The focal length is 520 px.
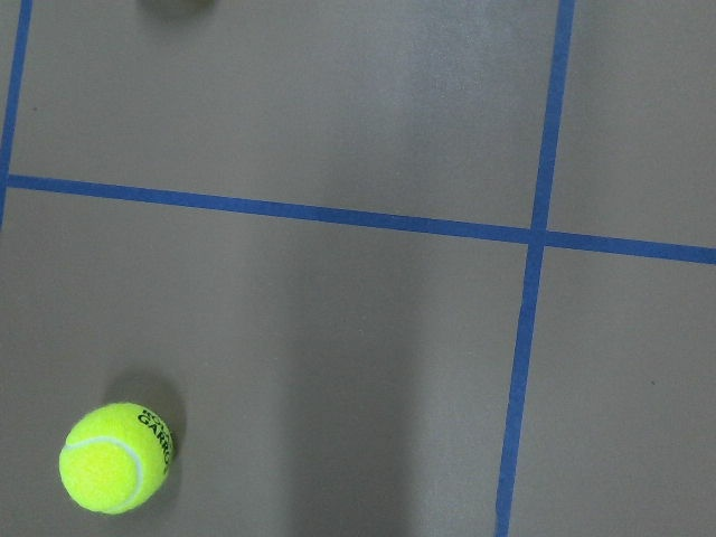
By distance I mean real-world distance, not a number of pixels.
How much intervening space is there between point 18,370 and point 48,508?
10.7cm

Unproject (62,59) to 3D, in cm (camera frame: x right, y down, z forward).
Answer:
(-22.7, -15.8, 39.4)

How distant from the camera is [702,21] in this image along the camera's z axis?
0.327m

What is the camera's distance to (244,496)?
366 millimetres

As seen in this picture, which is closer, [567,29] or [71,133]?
[567,29]

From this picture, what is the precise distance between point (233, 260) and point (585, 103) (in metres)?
0.262

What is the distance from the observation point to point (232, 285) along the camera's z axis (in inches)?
14.59

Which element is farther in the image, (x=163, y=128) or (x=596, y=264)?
(x=163, y=128)

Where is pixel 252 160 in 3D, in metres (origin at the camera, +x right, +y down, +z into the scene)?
(-0.076, -0.076, 0.370)

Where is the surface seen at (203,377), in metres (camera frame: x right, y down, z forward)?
(-0.112, 0.080, 0.372)

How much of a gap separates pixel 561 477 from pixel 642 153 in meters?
0.216

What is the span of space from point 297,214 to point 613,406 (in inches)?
9.67

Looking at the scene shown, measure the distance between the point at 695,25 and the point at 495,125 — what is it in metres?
0.139

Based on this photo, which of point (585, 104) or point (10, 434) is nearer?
point (585, 104)

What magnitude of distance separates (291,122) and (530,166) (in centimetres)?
16.7

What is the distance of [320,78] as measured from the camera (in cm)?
36.4

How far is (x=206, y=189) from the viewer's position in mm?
375

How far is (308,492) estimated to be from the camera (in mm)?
359

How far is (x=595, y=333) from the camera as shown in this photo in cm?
33.4

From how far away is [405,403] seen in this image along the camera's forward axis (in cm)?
35.1

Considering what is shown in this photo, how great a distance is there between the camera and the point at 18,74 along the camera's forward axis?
39.9 cm
